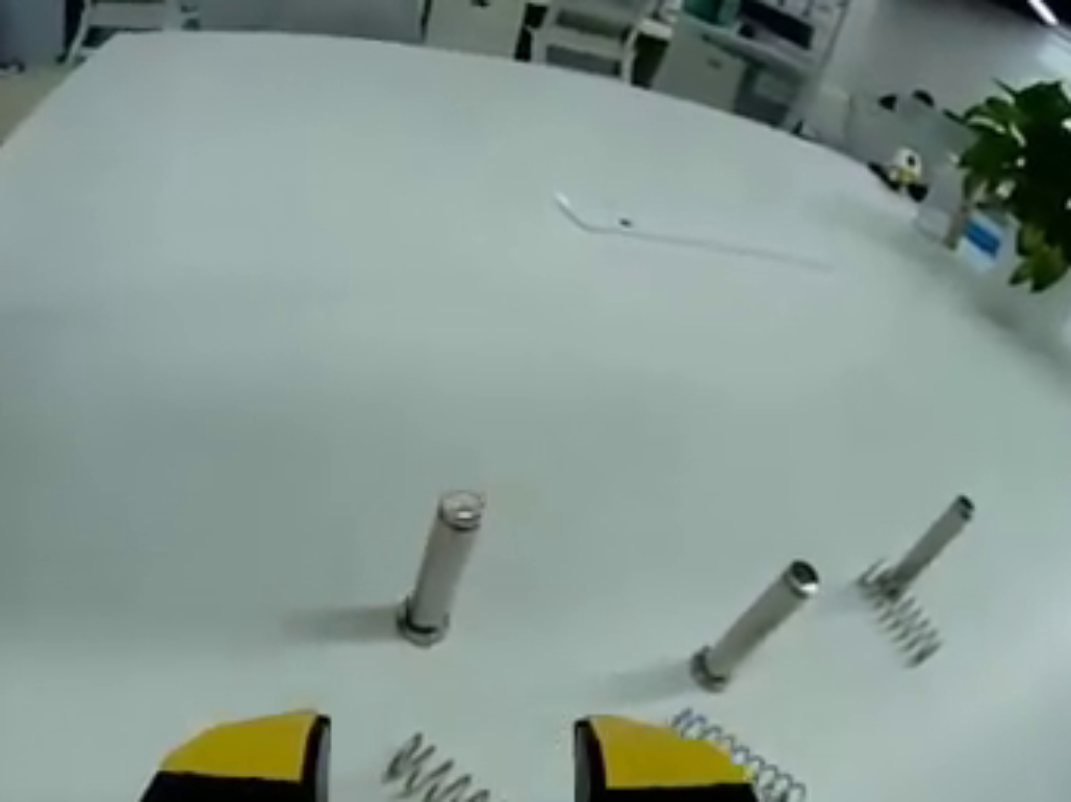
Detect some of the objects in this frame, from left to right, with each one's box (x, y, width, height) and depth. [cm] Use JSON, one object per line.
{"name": "metal pin", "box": [397, 490, 87, 156], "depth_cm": 19.0}
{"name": "metal pin", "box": [690, 562, 128, 128], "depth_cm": 20.0}
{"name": "metal spring", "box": [859, 568, 81, 100], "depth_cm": 24.0}
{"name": "metal pin", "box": [874, 496, 100, 94], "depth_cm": 22.1}

